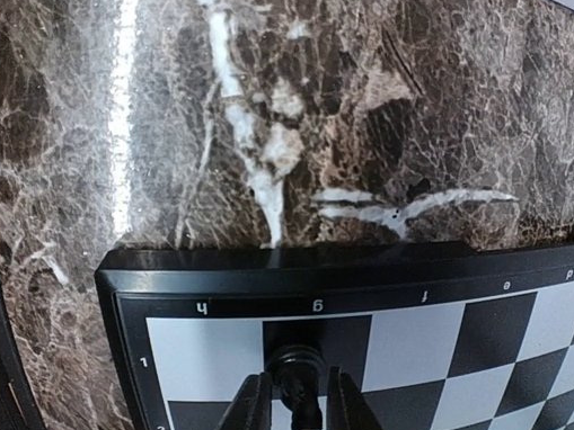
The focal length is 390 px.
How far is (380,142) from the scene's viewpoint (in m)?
0.11

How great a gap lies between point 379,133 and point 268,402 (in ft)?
0.26

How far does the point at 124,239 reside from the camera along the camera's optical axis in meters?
0.11

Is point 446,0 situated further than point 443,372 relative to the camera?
No

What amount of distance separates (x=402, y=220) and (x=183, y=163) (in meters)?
0.07

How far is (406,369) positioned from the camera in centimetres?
11.6

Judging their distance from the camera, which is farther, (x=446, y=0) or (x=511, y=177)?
(x=511, y=177)

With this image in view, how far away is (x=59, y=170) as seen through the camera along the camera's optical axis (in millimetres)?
102

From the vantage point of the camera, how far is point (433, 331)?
11.3cm

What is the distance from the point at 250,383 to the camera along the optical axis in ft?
0.29

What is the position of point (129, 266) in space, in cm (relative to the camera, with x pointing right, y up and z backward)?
(-4.3, -1.4, -10.0)

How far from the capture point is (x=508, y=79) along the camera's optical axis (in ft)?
0.35

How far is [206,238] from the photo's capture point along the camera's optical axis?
0.11m

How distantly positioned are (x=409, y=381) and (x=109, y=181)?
0.11 meters

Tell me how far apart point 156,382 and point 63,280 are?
4.5 centimetres

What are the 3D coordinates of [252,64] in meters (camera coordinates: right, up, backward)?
(-0.010, 0.041, -0.099)

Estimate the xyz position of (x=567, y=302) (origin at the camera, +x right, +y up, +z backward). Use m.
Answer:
(0.107, -0.035, -0.119)

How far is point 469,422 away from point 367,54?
0.14 metres

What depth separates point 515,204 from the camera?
0.399 feet

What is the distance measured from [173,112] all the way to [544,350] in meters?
0.16
